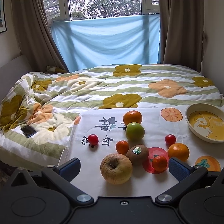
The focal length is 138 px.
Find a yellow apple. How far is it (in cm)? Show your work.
Location: (116, 168)
Edge pixels: (100, 169), (132, 169)
Apparent size = 132 − 100 = 32 px
Physical size ≈ 7.3 cm
Depth = focal length × physical size ÷ apparent size = 138 × 7.3 ÷ 32 = 31.5 cm
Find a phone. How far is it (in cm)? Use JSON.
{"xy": [28, 131], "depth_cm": 75.6}
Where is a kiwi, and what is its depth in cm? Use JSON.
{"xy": [137, 154], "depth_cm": 33.7}
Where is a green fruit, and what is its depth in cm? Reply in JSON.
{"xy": [135, 130], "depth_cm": 38.8}
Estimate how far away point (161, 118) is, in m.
0.48
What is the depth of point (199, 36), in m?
1.14
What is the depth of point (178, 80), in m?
1.08
